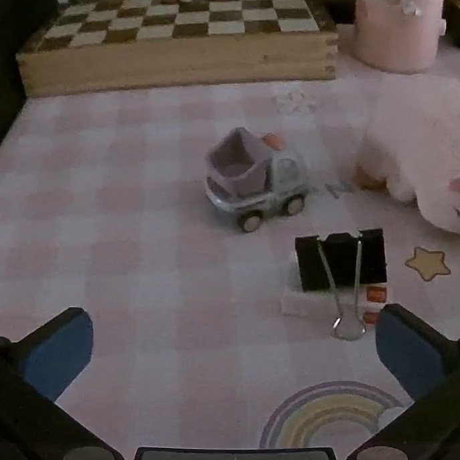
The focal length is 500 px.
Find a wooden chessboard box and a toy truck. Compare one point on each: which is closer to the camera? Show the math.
Wooden chessboard box: at (214, 36), depth ≈ 40.4 cm
Toy truck: at (255, 178), depth ≈ 27.6 cm
Depths: 27.6 < 40.4
Closer to the camera: toy truck
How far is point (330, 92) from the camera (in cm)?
41.3
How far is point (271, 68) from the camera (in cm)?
42.0
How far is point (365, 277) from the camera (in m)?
0.224
